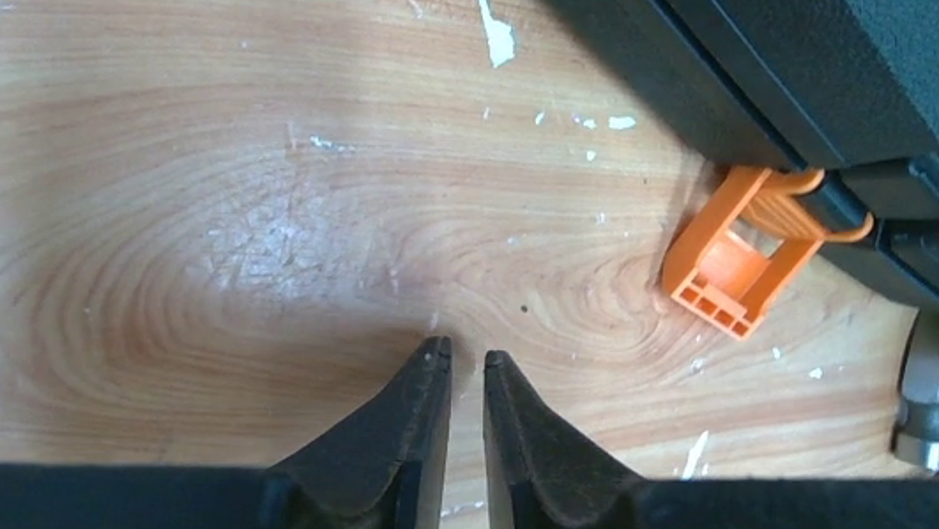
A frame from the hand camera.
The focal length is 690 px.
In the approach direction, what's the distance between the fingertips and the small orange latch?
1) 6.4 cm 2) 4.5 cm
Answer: 2
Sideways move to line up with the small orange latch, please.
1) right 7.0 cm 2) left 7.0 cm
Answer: 1
